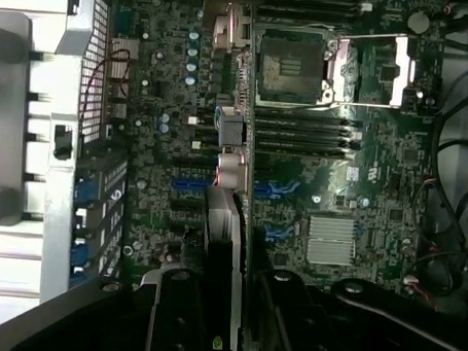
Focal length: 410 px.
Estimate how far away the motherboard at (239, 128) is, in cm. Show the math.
Physical span ≈ 29.2 cm
Opposite edges: (116, 125), (427, 133)
Span in pixels = √((427 − 116)² + (133 − 125)²) = 311 px
Distance from the camera = focal length × physical span ÷ span in pixels = 410 × 29.2 ÷ 311 = 38.5 cm
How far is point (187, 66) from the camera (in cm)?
36.6
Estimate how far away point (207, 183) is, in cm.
38.0
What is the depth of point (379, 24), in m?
0.373
